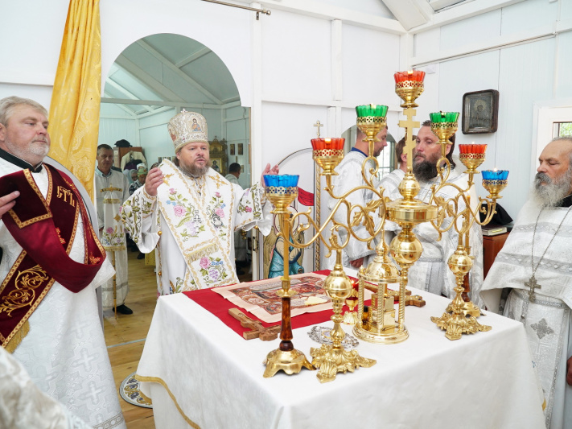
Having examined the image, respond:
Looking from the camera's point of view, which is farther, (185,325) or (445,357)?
(185,325)

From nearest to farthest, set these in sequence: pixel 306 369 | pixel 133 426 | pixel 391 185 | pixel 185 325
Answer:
pixel 306 369
pixel 185 325
pixel 133 426
pixel 391 185

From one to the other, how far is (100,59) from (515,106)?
358 cm

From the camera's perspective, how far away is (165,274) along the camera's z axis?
121 inches

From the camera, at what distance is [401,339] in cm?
153

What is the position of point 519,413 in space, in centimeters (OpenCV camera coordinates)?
(88, 75, 163)

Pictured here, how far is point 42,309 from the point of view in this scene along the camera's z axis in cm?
217

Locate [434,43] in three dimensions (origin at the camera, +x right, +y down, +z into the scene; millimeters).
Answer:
(1632, -1878, 4754)

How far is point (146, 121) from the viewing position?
3.61 meters

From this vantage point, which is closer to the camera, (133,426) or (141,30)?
(133,426)

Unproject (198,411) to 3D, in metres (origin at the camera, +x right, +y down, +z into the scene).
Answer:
(-0.32, 0.73, 1.61)

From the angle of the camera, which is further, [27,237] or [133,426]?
[133,426]

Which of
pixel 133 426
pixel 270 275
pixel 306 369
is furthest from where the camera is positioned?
pixel 270 275

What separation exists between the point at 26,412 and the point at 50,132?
2.87m

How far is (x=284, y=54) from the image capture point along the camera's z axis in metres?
4.20

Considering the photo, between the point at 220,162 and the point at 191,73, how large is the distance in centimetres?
81

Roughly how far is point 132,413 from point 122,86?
2.42 m

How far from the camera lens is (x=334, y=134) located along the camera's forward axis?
4.56 metres

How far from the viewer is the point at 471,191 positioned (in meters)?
2.72

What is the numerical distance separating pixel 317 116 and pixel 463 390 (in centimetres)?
340

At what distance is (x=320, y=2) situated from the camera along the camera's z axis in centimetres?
429

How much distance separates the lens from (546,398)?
2331 millimetres

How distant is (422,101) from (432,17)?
87cm
